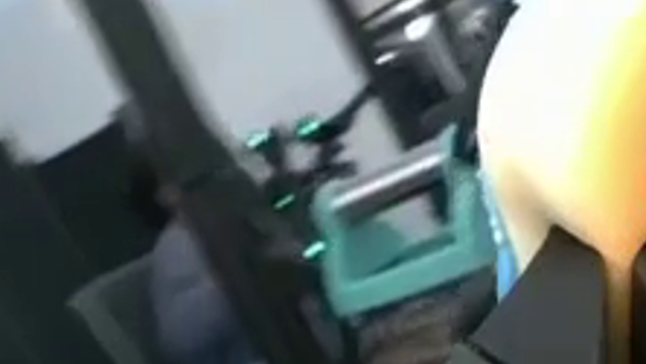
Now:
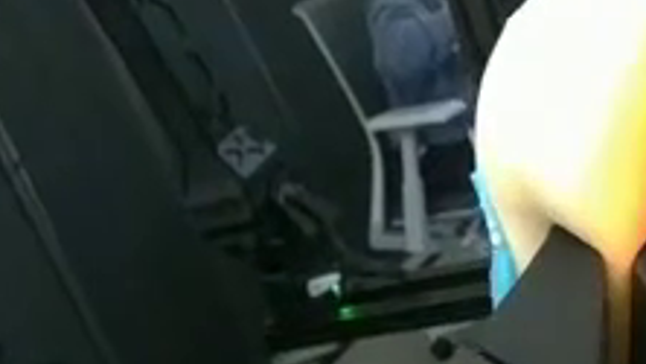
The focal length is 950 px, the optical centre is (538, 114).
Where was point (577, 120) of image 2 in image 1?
moved
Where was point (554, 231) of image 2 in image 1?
on the gripper
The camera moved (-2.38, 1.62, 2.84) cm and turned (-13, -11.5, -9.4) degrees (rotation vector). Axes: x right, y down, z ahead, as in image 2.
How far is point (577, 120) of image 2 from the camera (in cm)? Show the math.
Same point in image 1: it moved, so can't triangulate
Depth ≈ 10.5 cm
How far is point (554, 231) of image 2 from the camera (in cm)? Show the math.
Same point in image 1: it moves with the camera, so can't triangulate
Depth ≈ 10.3 cm
